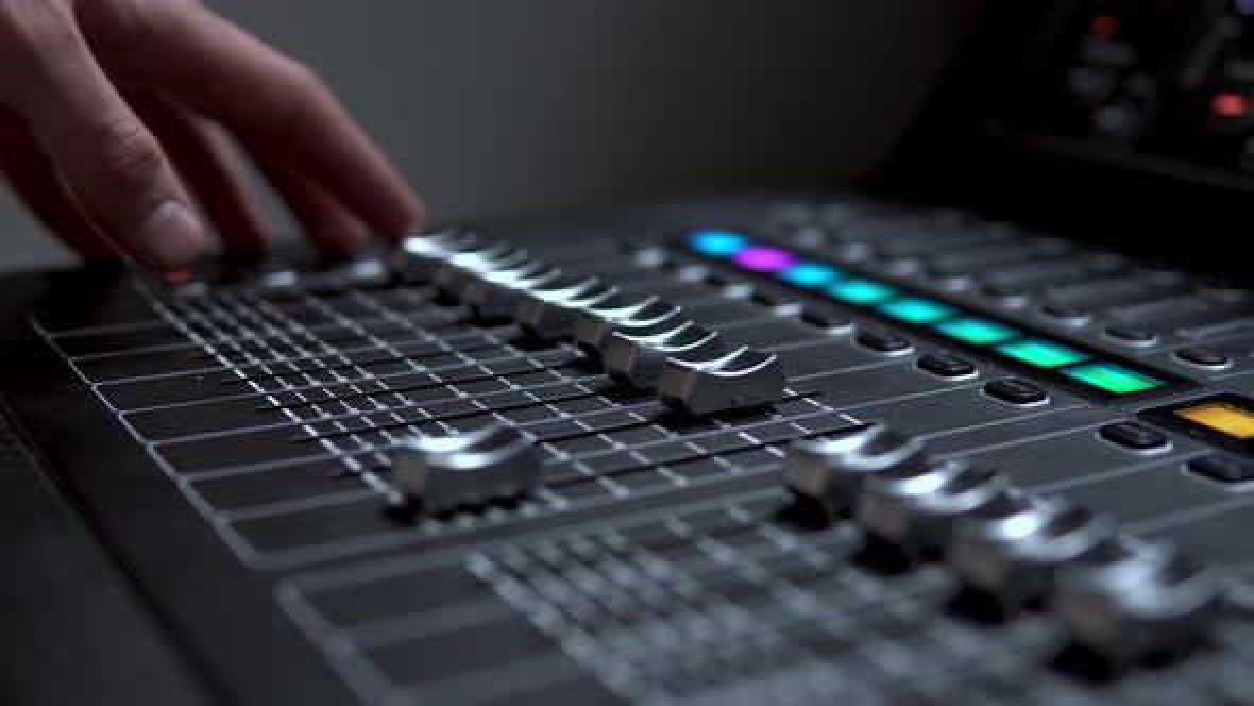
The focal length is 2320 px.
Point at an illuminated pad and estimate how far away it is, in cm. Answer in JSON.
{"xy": [1112, 379], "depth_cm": 41.7}
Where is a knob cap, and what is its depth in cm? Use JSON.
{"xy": [1136, 600], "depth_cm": 30.4}
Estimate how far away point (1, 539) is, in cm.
35.9
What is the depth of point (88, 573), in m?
0.344
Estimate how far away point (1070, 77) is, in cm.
59.3
